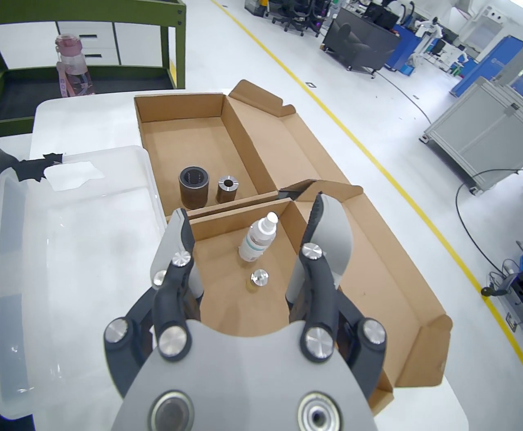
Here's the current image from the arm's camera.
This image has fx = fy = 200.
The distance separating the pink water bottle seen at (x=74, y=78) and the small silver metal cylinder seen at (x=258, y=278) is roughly 94.2 cm.
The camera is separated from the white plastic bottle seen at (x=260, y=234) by 27.1 cm.
